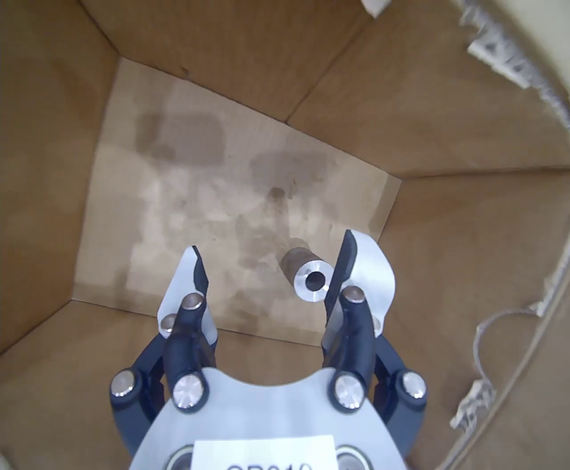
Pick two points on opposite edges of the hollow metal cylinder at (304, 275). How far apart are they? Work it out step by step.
Physical size ≈ 3.5 cm
Edges: (294, 290), (318, 257)
Size in the image = √((318 − 294)² + (290 − 257)²) = 41 px
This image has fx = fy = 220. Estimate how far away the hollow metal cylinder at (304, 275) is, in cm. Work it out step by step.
Depth = focal length × physical size ÷ size in the image = 220 × 3.5 ÷ 41 = 18.8 cm
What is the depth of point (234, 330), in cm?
24.5
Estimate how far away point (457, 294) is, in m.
0.159
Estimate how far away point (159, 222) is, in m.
0.202
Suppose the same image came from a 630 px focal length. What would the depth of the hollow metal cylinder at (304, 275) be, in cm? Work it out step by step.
Depth = focal length × physical size ÷ size in the image = 630 × 3.5 ÷ 41 = 53.8 cm
